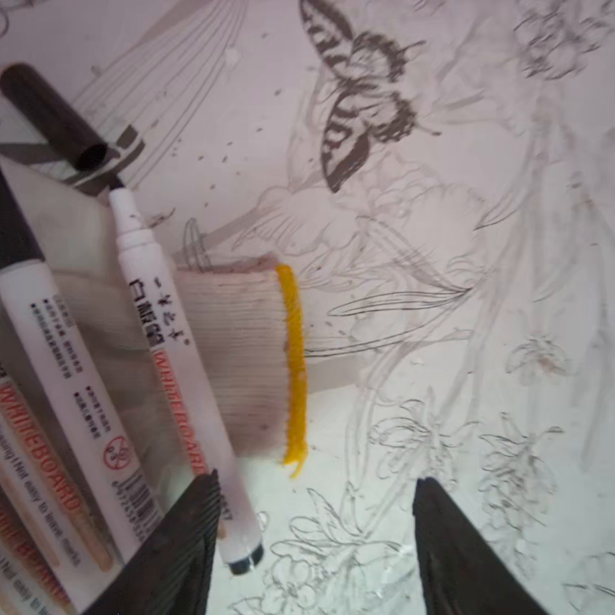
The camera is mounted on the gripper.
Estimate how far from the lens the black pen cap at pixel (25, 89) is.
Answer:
4.8 inches from the camera.
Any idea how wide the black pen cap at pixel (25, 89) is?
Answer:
Something like 0.5 inches.
